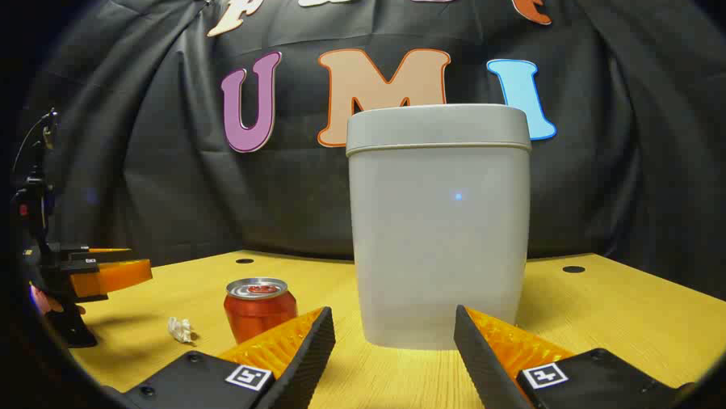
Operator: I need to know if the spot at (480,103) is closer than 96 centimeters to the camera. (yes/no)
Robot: yes
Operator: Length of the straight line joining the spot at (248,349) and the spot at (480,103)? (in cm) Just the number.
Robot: 72.1
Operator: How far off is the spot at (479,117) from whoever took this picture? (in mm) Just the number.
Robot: 213
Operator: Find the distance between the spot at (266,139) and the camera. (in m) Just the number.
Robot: 0.646
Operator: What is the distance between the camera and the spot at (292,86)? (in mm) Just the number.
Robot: 629
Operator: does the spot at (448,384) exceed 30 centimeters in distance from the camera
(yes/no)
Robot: no
